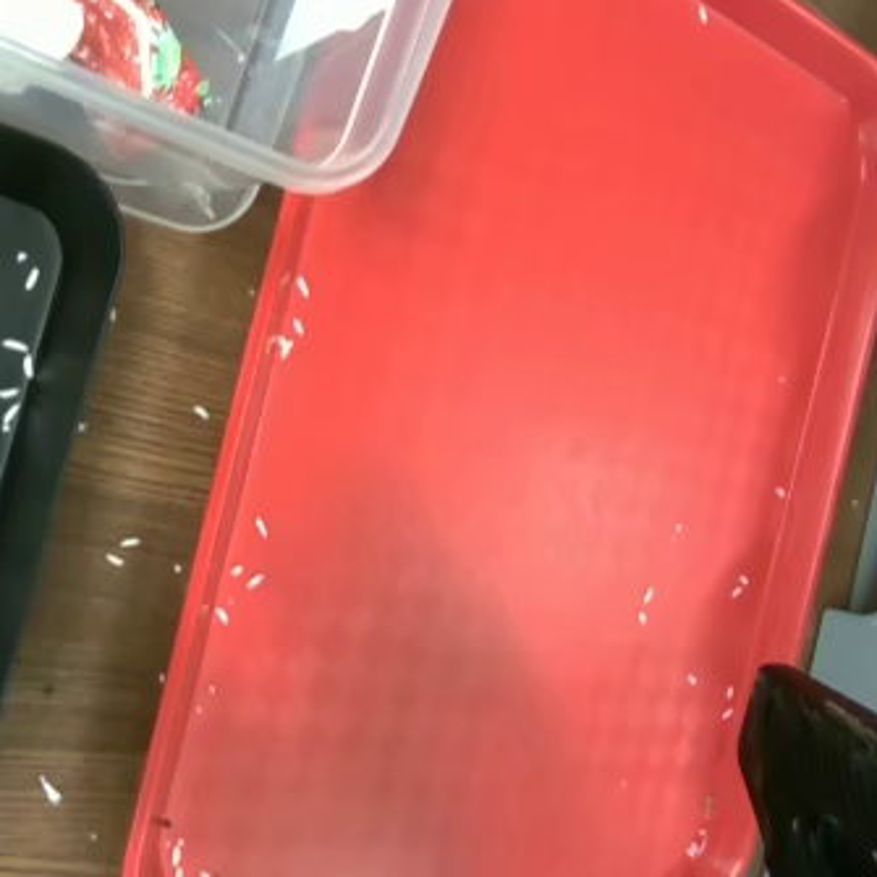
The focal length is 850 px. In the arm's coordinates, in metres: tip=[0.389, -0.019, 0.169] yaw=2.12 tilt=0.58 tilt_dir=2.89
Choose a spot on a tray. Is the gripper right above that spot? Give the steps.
Tray: at (564, 325)
Spot straight below the gripper: (80, 480)
Error right in the image ~ 0.183 m
Error up in the image ~ 0.052 m
Image right, in the arm's axes = (cos(yaw), sin(yaw)) = (cos(2.12), sin(2.12)) = (-0.522, 0.853)
Image up, in the arm's axes = (-sin(yaw), cos(yaw)) = (-0.853, -0.522)
Move = error right * image right + error up * image up = 0.183 * (-0.522, 0.853) + 0.052 * (-0.853, -0.522) = (-0.140, 0.129) m
Target = tip + move = (0.389, -0.019) + (-0.140, 0.129) = (0.249, 0.110) m
Distance to move = sqrt((-0.140)**2 + 0.129**2) = 0.190 m
Lined up (within 0.02 m)? 0.190 >= 0.02, so no
